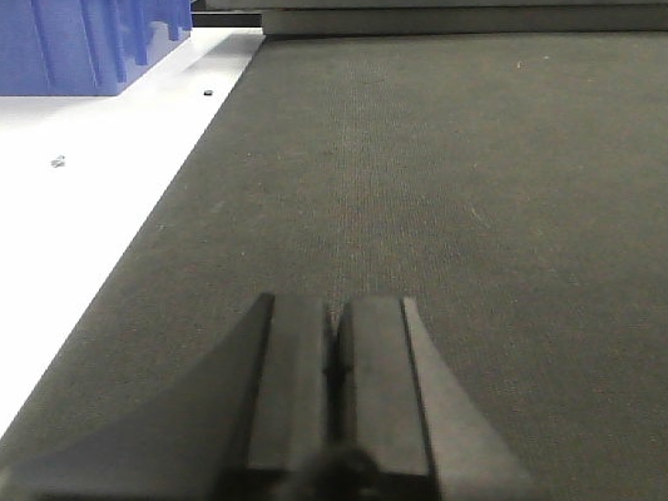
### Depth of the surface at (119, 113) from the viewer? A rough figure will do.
Around 752 mm.

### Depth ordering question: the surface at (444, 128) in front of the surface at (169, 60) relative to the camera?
yep

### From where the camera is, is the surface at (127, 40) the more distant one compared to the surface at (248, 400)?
yep

